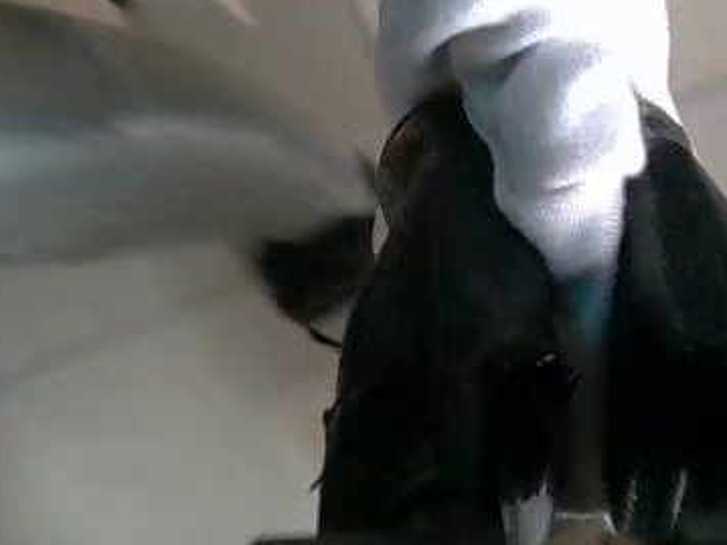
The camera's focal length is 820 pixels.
Tell me the distance between the camera and the spot at (x=7, y=327).

Approx. 99.4 cm.

Tell me the distance between the camera and the spot at (x=233, y=19).

Approx. 96.7 cm.

Tell me the distance between the camera and the spot at (x=1, y=331).

Approx. 99.7 cm.

Tell me the distance between the camera and the spot at (x=15, y=469).

Approx. 93.0 cm.

